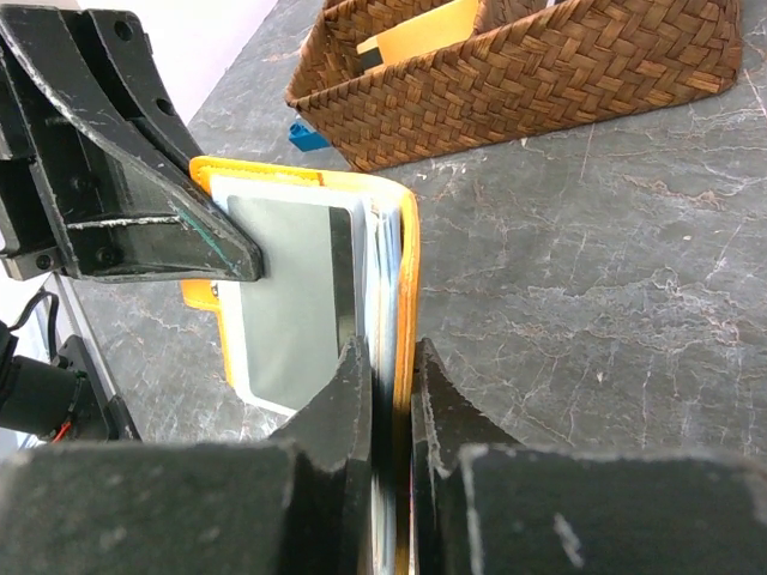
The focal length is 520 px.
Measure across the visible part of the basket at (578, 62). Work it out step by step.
Real size ≈ 26.7 cm
Edge pixels: (289, 85), (730, 85)
Size in the image = 730 - 289 = 441 px
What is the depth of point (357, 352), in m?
0.128
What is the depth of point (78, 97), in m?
0.183
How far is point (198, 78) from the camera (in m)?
0.716
